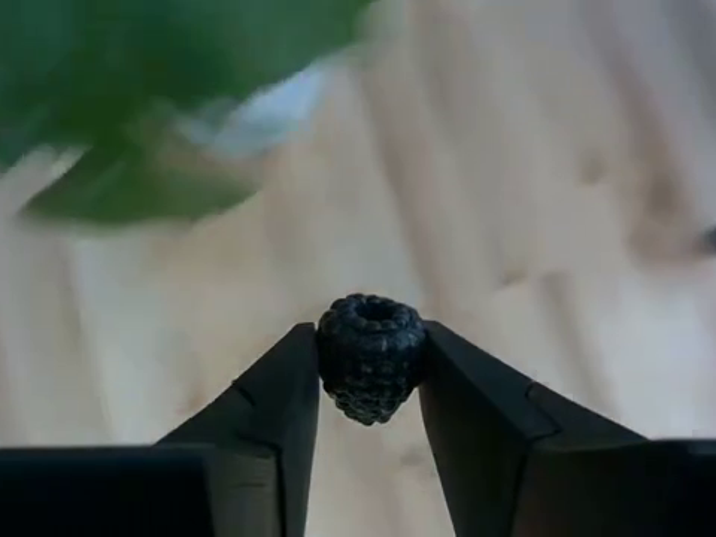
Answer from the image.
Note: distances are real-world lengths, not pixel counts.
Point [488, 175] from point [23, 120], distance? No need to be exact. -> 243 mm
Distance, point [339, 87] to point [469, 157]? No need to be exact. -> 87 mm
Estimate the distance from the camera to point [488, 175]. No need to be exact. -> 294 mm
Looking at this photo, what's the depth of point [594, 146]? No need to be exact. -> 307 mm
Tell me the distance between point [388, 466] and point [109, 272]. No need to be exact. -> 182 mm
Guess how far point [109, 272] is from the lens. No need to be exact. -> 253 mm
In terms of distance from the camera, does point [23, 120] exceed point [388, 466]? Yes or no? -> no
